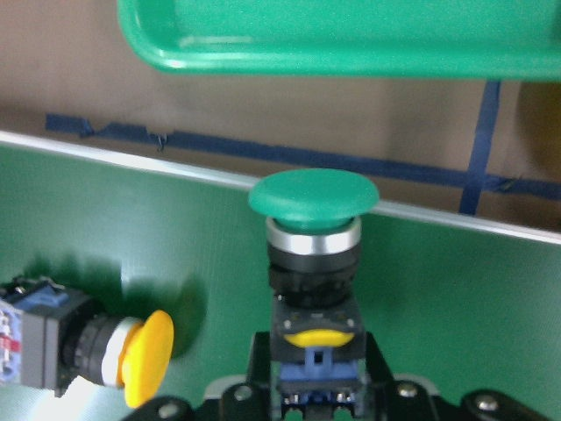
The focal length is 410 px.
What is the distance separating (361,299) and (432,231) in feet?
0.134

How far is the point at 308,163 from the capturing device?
23.4cm

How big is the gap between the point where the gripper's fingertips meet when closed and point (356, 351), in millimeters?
40

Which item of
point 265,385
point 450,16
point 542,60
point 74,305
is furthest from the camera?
point 450,16

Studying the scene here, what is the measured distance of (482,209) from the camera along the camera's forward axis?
0.770ft

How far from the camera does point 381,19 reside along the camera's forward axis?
212 mm

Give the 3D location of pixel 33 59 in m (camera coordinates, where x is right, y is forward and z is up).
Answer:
(-0.141, 0.230, 0.086)

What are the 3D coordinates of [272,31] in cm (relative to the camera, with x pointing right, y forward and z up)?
(-0.5, 21.6, 9.5)

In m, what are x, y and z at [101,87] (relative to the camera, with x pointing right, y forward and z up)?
(-0.103, 0.231, 0.070)

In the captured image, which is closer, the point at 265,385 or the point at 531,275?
the point at 265,385

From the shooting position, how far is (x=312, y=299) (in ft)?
0.409

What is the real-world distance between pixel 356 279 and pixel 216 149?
11.3 centimetres

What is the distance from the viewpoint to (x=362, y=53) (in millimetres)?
194

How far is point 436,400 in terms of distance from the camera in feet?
0.378

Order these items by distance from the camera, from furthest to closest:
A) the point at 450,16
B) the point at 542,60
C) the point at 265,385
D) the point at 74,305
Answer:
1. the point at 450,16
2. the point at 542,60
3. the point at 74,305
4. the point at 265,385

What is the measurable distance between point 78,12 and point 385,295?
8.60 inches

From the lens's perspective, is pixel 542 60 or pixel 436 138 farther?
pixel 436 138

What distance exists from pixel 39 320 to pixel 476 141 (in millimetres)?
227

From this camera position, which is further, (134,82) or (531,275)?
(134,82)

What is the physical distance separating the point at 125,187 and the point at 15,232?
0.055 metres

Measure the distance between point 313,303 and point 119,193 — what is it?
0.095 meters

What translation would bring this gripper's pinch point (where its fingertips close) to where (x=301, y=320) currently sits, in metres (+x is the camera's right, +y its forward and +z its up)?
(-0.006, -0.038, 0.025)

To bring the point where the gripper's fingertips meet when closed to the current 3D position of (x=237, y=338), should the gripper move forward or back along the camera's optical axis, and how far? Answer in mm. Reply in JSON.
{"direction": "forward", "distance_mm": 21}

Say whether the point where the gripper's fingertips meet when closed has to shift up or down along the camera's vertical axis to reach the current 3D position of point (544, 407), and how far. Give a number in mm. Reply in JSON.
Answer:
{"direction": "down", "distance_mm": 30}

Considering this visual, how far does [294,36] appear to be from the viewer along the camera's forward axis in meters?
0.216

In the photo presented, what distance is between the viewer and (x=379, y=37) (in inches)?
8.38

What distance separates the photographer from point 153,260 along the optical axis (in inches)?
6.89
